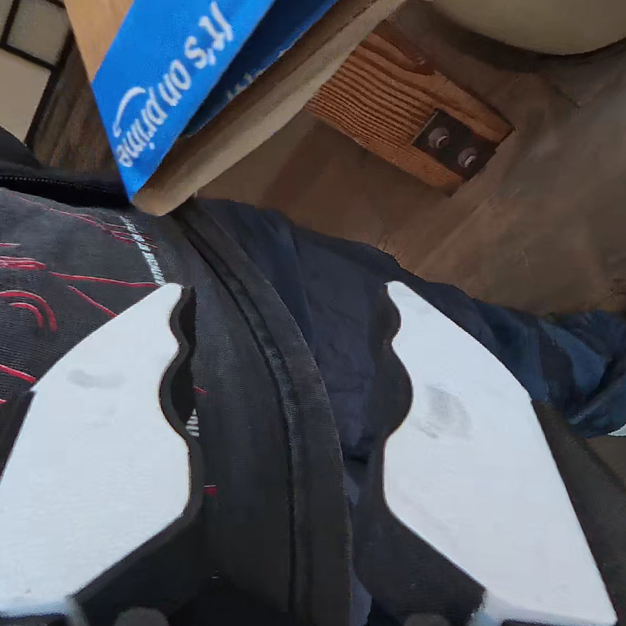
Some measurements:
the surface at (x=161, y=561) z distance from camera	3 in
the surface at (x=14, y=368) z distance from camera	7 in
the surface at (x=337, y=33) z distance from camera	6 in
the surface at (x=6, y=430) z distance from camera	3 in
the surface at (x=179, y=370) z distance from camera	4 in
